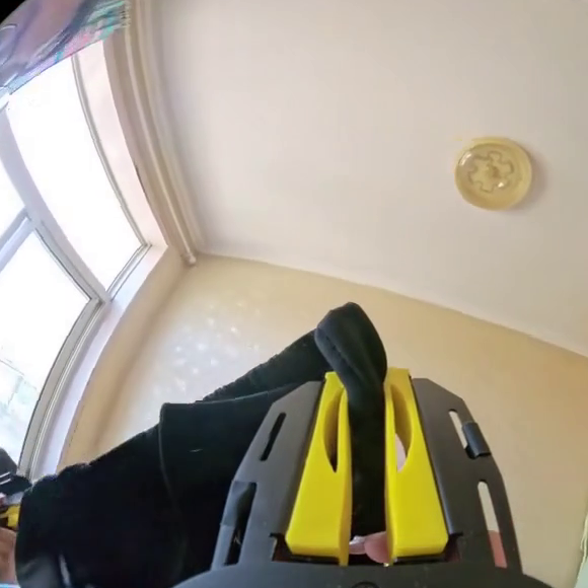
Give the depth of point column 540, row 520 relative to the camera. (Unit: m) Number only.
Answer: 0.76
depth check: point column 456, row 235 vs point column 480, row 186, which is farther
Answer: point column 456, row 235
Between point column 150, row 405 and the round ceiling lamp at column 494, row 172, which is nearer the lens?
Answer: round ceiling lamp at column 494, row 172
